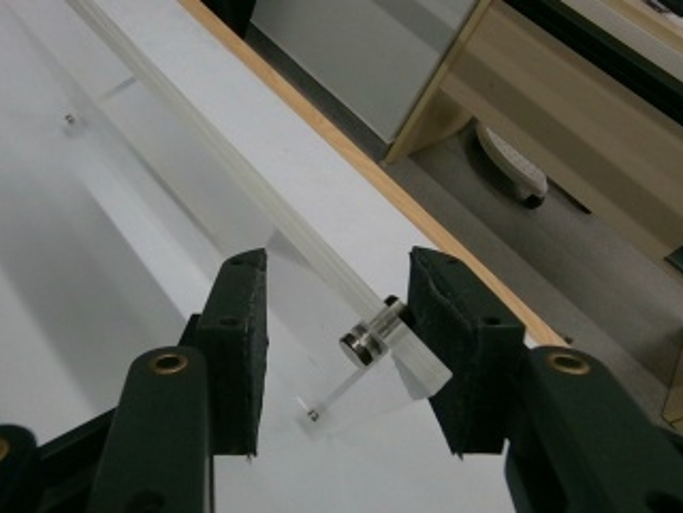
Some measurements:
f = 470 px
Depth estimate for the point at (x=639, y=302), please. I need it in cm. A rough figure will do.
175
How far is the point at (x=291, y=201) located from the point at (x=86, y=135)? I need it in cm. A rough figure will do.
18
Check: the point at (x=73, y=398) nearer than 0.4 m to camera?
Yes
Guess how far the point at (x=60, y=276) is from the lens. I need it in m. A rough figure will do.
0.28
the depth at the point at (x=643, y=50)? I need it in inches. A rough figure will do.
41
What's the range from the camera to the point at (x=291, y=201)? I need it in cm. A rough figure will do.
42
